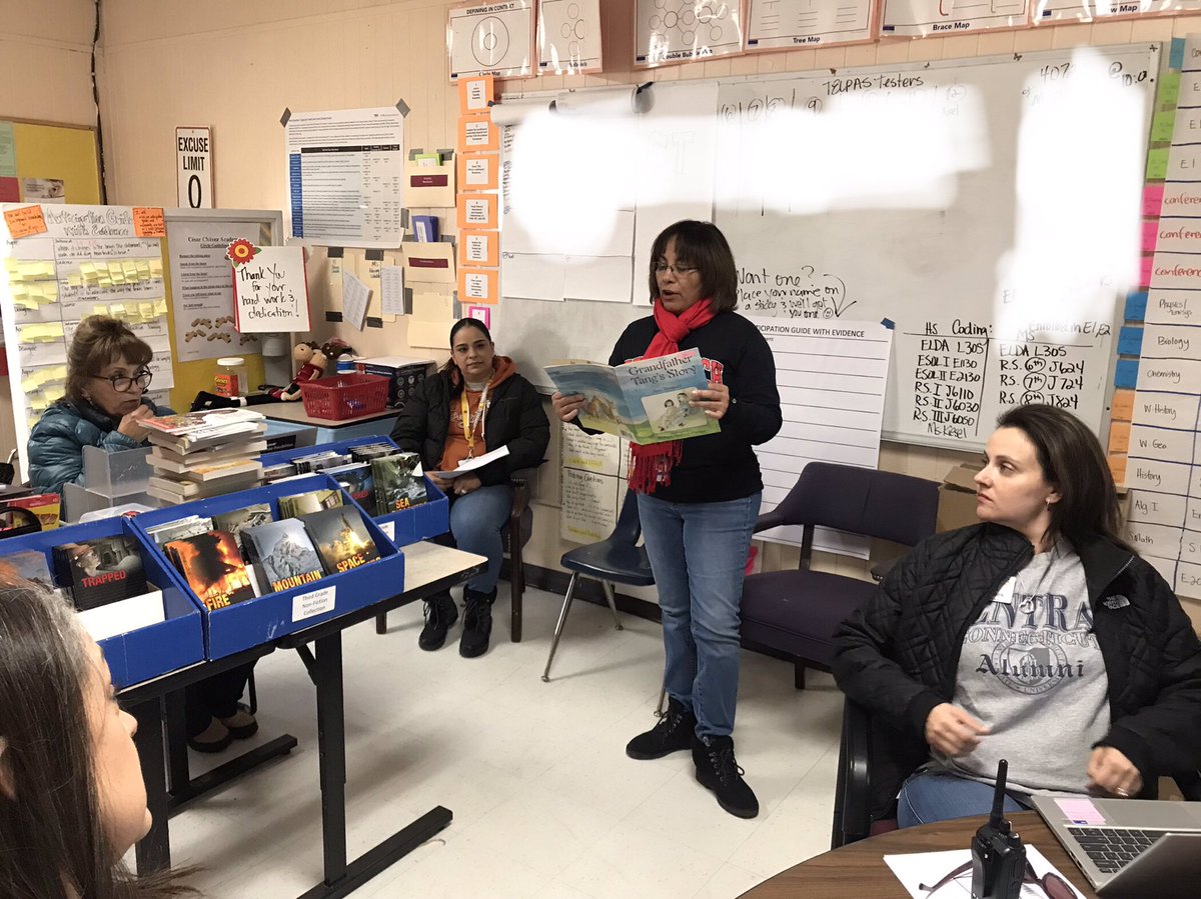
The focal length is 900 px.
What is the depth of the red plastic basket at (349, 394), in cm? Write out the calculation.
Edge pixels: (301, 399), (388, 393)
Actual size ~ 38.0 cm
Size in pixels = sqrt((388 - 301)**2 + (399 - 393)**2) = 87 px
Distance from the camera = focal length * actual size / size in pixels = 900 * 38.0 / 87 = 393.1 cm
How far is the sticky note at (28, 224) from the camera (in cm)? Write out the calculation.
Edge pixels: (6, 226), (44, 217)
Actual size ~ 15.8 cm
Size in pixels = sqrt((44 - 6)**2 + (226 - 217)**2) = 39 px
Distance from the camera = focal length * actual size / size in pixels = 900 * 15.8 / 39 = 364.6 cm
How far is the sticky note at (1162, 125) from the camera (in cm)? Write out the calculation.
Edge pixels: (1165, 110), (1161, 143)
Actual size ~ 9.4 cm
Size in pixels = sqrt((1165 - 1161)**2 + (143 - 110)**2) = 33 px
Distance from the camera = focal length * actual size / size in pixels = 900 * 9.4 / 33 = 256.4 cm
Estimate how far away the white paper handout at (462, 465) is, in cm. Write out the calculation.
Edge pixels: (431, 478), (509, 452)
Actual size ~ 31.6 cm
Size in pixels = sqrt((509 - 431)**2 + (478 - 452)**2) = 82 px
Distance from the camera = focal length * actual size / size in pixels = 900 * 31.6 / 82 = 346.8 cm
